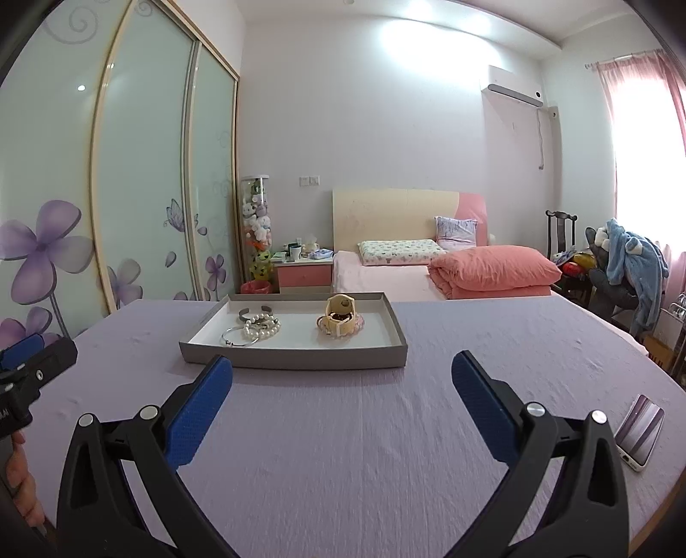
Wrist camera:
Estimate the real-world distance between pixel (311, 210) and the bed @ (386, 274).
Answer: 1.01 metres
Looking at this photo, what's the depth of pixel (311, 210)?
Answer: 2.34 metres
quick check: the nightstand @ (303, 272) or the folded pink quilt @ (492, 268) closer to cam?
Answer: the folded pink quilt
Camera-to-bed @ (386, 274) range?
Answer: 1.75 metres
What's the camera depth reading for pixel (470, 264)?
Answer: 1.23 metres
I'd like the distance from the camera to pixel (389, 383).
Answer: 0.31 metres
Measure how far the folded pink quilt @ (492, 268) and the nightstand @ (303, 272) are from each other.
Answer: 1.42 metres
